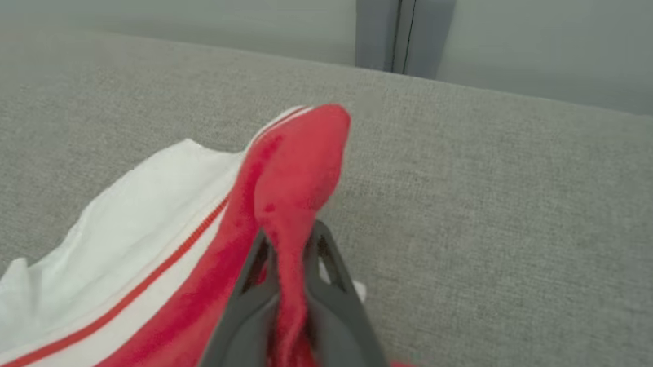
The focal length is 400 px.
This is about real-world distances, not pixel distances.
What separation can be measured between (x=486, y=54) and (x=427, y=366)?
0.438 metres

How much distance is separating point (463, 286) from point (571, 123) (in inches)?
4.12

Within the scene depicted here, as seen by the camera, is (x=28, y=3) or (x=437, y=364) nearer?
(x=437, y=364)

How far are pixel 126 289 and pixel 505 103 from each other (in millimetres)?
199

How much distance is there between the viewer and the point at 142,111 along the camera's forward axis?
22.2 cm

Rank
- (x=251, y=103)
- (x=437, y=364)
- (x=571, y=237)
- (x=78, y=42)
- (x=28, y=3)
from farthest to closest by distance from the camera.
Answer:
(x=28, y=3)
(x=78, y=42)
(x=251, y=103)
(x=571, y=237)
(x=437, y=364)

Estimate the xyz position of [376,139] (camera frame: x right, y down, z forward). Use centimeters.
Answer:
(2.4, -2.2, 20.6)

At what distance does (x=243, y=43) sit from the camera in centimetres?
60.0

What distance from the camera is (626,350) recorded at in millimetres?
151

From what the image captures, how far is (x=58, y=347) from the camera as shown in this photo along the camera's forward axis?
134mm

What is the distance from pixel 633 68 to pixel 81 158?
0.528 m

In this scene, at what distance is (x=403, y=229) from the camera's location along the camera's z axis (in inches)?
6.98

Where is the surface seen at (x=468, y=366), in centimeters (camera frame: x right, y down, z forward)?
(5.1, 6.6, 14.8)

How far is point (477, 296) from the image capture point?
161 millimetres

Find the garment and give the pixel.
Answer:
(293, 178)

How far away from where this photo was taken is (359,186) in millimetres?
190

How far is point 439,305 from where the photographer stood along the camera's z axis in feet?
0.524
